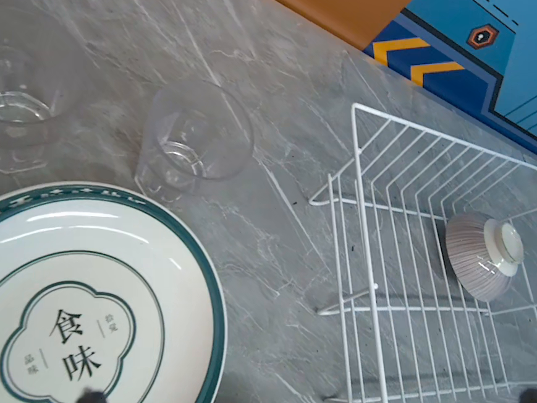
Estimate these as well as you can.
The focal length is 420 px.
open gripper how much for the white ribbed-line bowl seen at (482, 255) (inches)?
3.8 in.
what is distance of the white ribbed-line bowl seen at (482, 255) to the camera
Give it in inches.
20.4 in.
